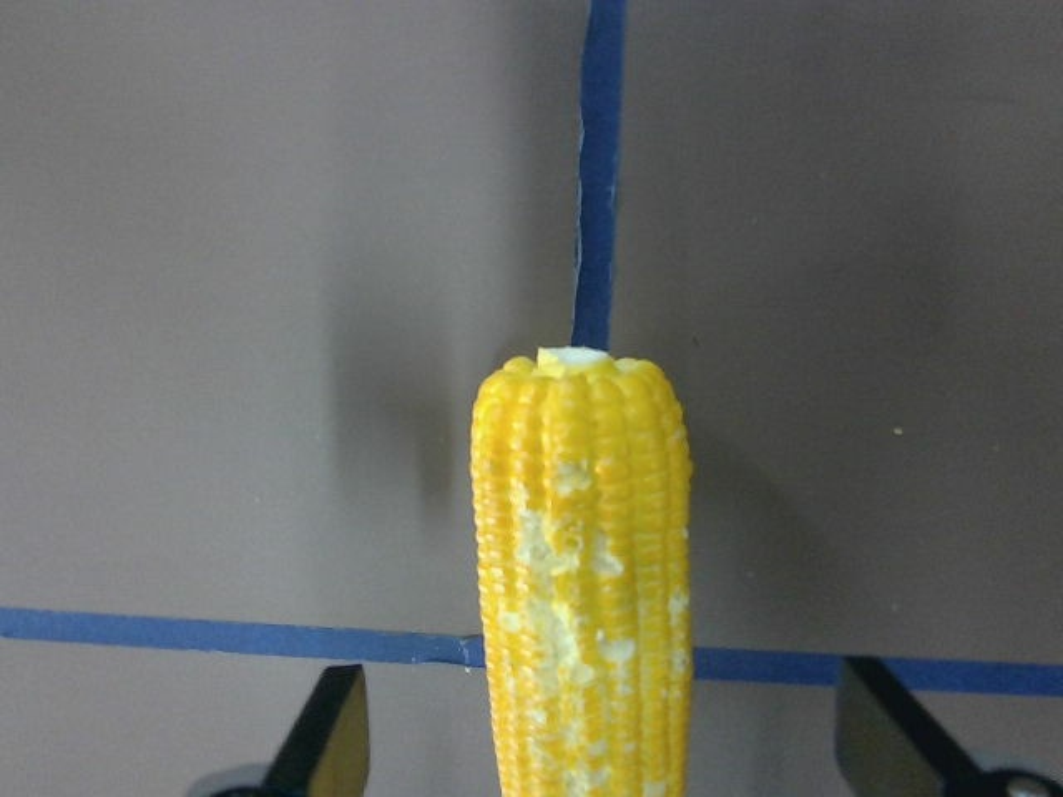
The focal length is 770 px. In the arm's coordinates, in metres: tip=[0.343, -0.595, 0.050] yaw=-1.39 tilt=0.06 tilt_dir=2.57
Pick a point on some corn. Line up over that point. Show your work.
Corn: at (580, 565)
Spot straight below the gripper: (594, 661)
Error right in the image ≈ -0.003 m
Error up in the image ≈ 0.023 m
Image right, in the arm's axes = (cos(yaw), sin(yaw)) = (cos(-1.39), sin(-1.39)) = (0.180, -0.984)
Image up, in the arm's axes = (-sin(yaw), cos(yaw)) = (0.984, 0.180)
Move = error right * image right + error up * image up = -0.003 * (0.180, -0.984) + 0.023 * (0.984, 0.180) = (0.022, 0.007) m
Target = tip + move = (0.343, -0.595) + (0.022, 0.007) = (0.365, -0.588) m
Length of the move = sqrt(0.022^2 + 0.007^2) = 0.023 m
Lined up before the move (within 0.02 m)? 0.023 >= 0.02, so no
